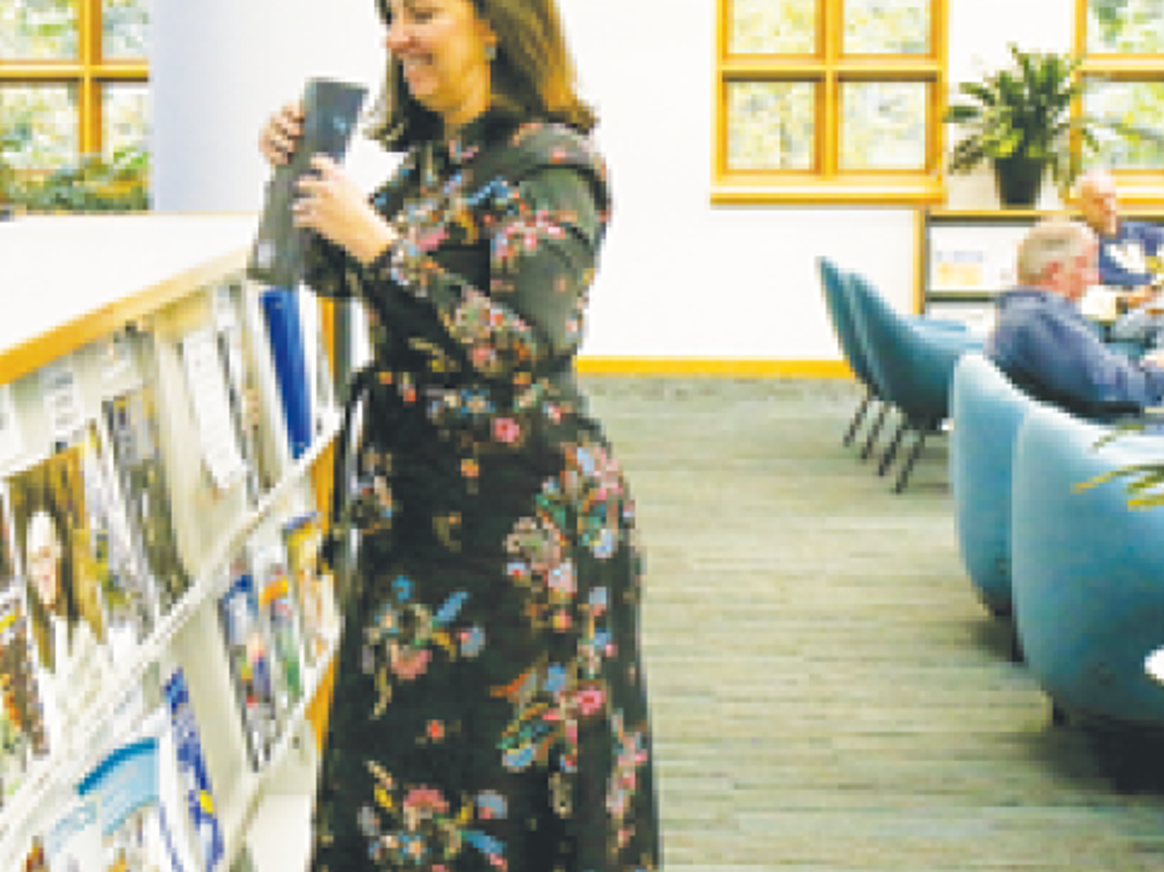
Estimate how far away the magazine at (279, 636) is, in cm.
340.2
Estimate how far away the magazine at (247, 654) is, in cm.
314.1
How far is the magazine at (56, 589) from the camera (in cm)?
217.8
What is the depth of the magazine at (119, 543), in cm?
241.4
